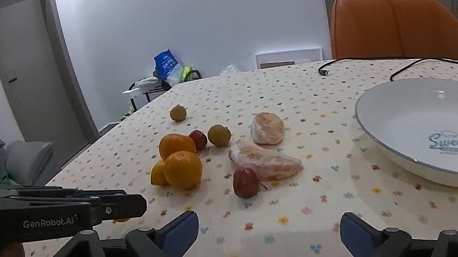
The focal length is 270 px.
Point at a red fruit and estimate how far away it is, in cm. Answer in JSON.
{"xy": [245, 180], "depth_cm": 22.6}
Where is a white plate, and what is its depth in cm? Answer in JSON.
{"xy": [455, 133], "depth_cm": 24.3}
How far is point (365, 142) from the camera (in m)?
0.27
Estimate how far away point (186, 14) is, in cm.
174.4
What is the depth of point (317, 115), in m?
0.34
